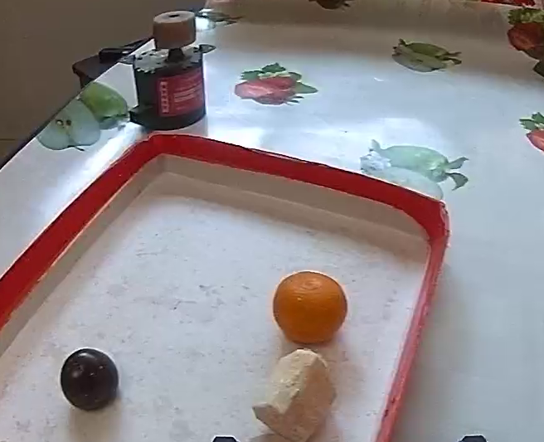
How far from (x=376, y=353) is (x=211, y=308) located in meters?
0.088

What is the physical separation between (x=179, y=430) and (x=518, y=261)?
0.224m

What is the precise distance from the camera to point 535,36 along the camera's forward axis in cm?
58.0

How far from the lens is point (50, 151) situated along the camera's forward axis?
0.367 m

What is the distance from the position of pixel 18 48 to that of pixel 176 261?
5.730 feet

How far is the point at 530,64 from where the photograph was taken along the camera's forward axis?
56.1cm

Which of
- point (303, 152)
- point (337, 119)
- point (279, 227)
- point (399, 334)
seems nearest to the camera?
point (399, 334)

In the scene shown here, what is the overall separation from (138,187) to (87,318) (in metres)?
0.109

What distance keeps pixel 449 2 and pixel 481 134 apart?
269 millimetres

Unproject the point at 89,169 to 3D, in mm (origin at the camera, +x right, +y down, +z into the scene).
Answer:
(-137, -42, 368)

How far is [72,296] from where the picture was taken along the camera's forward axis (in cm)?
27.2

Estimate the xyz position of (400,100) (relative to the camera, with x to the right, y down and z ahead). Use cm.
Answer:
(11.5, -11.4, 45.4)

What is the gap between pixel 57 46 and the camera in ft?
5.290

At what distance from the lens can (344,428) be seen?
8.22 inches

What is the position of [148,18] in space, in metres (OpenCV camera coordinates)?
(-0.397, -0.644, 1.495)

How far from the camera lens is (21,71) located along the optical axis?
5.592 feet

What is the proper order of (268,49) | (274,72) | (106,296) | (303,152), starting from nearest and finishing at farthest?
1. (106,296)
2. (303,152)
3. (274,72)
4. (268,49)

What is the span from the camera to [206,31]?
58.1cm

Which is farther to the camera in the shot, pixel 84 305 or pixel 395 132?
pixel 395 132

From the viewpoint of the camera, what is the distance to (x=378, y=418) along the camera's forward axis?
0.696 ft

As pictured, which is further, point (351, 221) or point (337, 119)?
point (337, 119)

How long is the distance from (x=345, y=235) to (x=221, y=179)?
0.306 feet

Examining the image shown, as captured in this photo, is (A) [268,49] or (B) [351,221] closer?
(B) [351,221]
